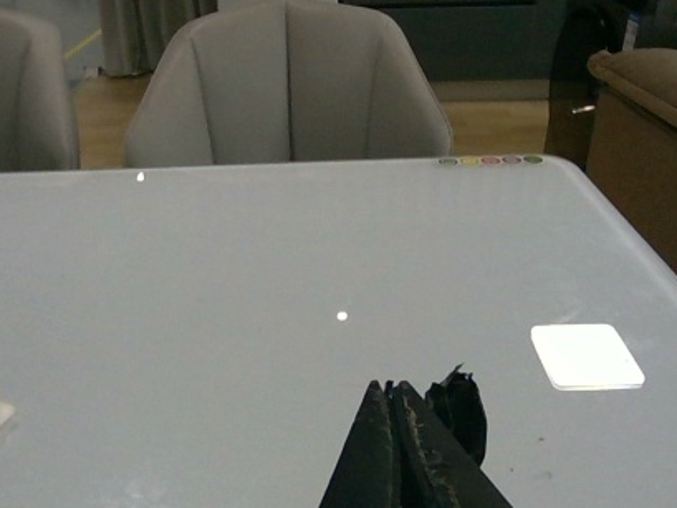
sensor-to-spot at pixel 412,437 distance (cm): 8
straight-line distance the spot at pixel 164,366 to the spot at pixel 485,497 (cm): 49
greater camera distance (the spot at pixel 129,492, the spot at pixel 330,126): spot at pixel 330,126
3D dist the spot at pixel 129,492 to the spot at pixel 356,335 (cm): 23
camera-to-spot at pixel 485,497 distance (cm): 7
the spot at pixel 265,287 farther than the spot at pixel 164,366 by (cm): 10
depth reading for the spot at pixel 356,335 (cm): 57
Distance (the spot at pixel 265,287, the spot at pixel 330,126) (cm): 44
